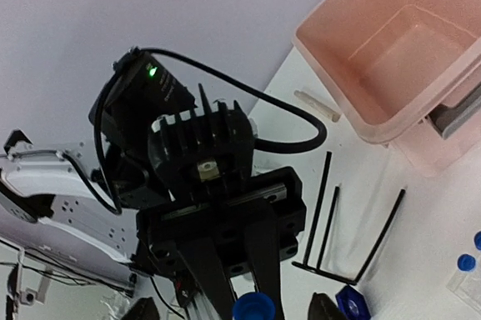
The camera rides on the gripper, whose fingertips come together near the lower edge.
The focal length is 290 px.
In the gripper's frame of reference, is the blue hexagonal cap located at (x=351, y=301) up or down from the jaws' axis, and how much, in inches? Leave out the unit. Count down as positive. 6.5
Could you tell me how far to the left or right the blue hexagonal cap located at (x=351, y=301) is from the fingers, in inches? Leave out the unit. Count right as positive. 5.2
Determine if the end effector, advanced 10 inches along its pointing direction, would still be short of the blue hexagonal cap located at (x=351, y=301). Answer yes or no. No
